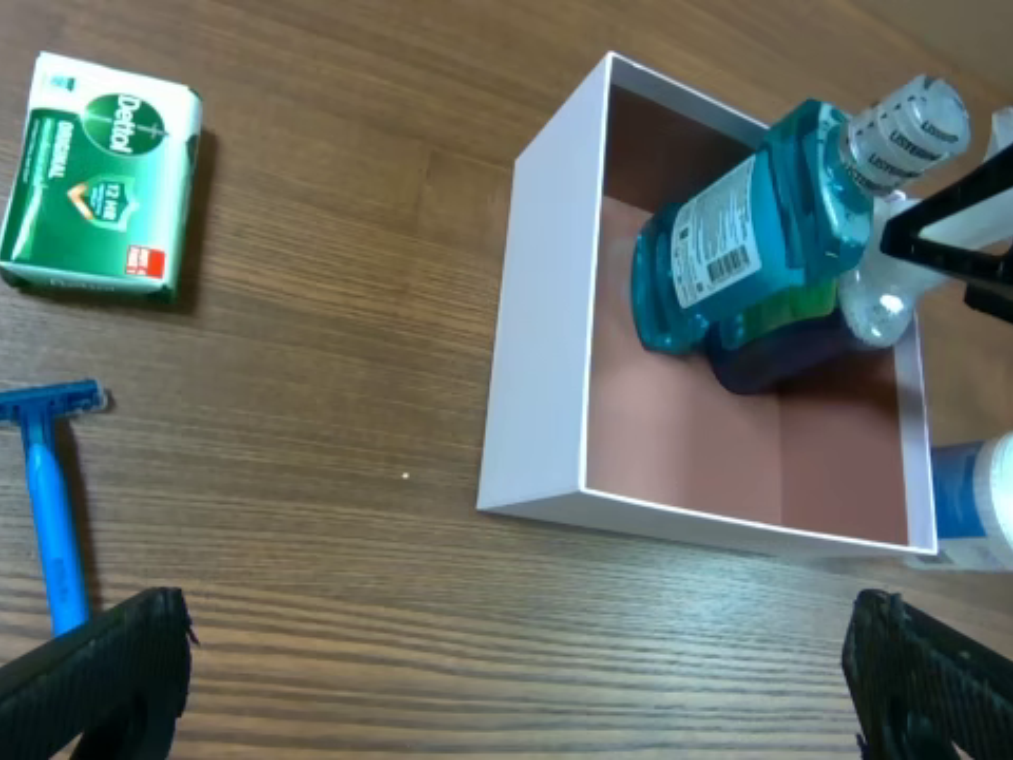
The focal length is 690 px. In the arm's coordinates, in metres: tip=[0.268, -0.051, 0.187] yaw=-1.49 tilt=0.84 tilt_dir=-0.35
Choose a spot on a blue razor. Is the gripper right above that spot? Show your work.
Blue razor: at (49, 497)
Going straight down, the gripper lands at: (298, 595)
Gap right in the picture: about -0.087 m
Gap up in the picture: about 0.032 m
Picture right, in the arm's axes = (cos(yaw), sin(yaw)) = (cos(-1.49), sin(-1.49)) = (0.081, -0.997)
Picture up, in the arm's axes = (-sin(yaw), cos(yaw)) = (0.997, 0.081)
Move = gap right * picture right + gap up * picture up = -0.087 * (0.081, -0.997) + 0.032 * (0.997, 0.081) = (0.025, 0.089) m
Goal = tip + move = (0.268, -0.051) + (0.025, 0.089) = (0.293, 0.038) m
Distance to move = sqrt(0.025^2 + 0.089^2) = 0.092 m
Lined up (within 0.02 m)? 0.092 >= 0.02, so no
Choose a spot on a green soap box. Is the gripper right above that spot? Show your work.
Green soap box: at (102, 174)
Going straight down, the gripper lands at: (298, 595)
Gap right in the picture: about -0.088 m
Gap up in the picture: about 0.149 m
Picture right, in the arm's axes = (cos(yaw), sin(yaw)) = (cos(-1.49), sin(-1.49)) = (0.081, -0.997)
Picture up, in the arm's axes = (-sin(yaw), cos(yaw)) = (0.997, 0.081)
Move = gap right * picture right + gap up * picture up = -0.088 * (0.081, -0.997) + 0.149 * (0.997, 0.081) = (0.141, 0.100) m
Goal = tip + move = (0.268, -0.051) + (0.141, 0.100) = (0.409, 0.049) m
Distance to move = sqrt(0.141^2 + 0.100^2) = 0.173 m
Lined up (within 0.02 m)? 0.173 >= 0.02, so no
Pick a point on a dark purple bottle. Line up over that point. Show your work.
Dark purple bottle: at (807, 353)
Going straight down, the gripper lands at: (298, 595)
Gap right in the picture: about 0.225 m
Gap up in the picture: about 0.117 m
Picture right, in the arm's axes = (cos(yaw), sin(yaw)) = (cos(-1.49), sin(-1.49)) = (0.081, -0.997)
Picture up, in the arm's axes = (-sin(yaw), cos(yaw)) = (0.997, 0.081)
Move = gap right * picture right + gap up * picture up = 0.225 * (0.081, -0.997) + 0.117 * (0.997, 0.081) = (0.135, -0.215) m
Goal = tip + move = (0.268, -0.051) + (0.135, -0.215) = (0.403, -0.266) m
Distance to move = sqrt(0.135^2 + (-0.215)^2) = 0.254 m
Lined up before the move (within 0.02 m)? 0.254 >= 0.02, so no
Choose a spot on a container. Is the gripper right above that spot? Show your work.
Container: at (541, 336)
Going straight down, the gripper lands at: (298, 595)
Gap right in the picture: about 0.081 m
Gap up in the picture: about 0.105 m
Picture right, in the arm's axes = (cos(yaw), sin(yaw)) = (cos(-1.49), sin(-1.49)) = (0.081, -0.997)
Picture up, in the arm's axes = (-sin(yaw), cos(yaw)) = (0.997, 0.081)
Move = gap right * picture right + gap up * picture up = 0.081 * (0.081, -0.997) + 0.105 * (0.997, 0.081) = (0.111, -0.072) m
Goal = tip + move = (0.268, -0.051) + (0.111, -0.072) = (0.379, -0.123) m
Distance to move = sqrt(0.111^2 + (-0.072)^2) = 0.132 m
Lined up (within 0.02 m)? 0.132 >= 0.02, so no
